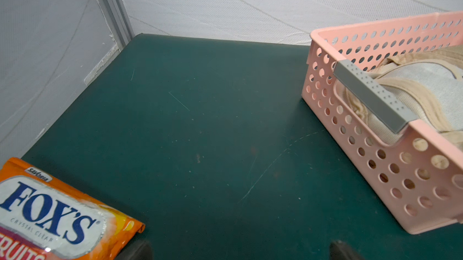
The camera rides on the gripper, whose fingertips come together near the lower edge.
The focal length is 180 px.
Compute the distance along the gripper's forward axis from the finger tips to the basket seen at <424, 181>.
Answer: Approximately 44 mm.
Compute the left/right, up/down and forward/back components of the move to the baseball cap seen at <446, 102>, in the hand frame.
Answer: Approximately 198 mm right, 45 mm up and 112 mm forward.
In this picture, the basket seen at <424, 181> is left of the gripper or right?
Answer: It's right for the basket seen at <424, 181>.
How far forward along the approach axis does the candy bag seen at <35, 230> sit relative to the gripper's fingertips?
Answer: Approximately 35 mm.
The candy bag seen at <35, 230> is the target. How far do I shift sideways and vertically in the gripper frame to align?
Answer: Aligning the claw with the candy bag seen at <35, 230> in the tool frame takes 153 mm left and 26 mm down.
